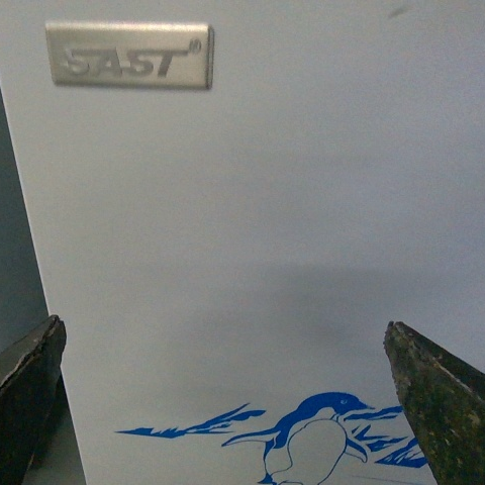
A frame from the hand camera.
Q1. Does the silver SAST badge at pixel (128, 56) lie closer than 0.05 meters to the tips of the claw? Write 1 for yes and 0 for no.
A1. 0

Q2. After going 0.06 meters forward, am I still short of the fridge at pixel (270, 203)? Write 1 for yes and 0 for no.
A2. 1

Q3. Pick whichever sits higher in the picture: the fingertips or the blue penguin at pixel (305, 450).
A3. The fingertips.

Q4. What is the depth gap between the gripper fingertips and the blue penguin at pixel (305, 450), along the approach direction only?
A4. About 0.096 meters.

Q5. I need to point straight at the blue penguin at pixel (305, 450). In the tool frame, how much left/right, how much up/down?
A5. Right 0.074 meters / down 0.195 meters.

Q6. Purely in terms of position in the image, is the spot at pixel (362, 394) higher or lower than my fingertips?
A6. Lower.

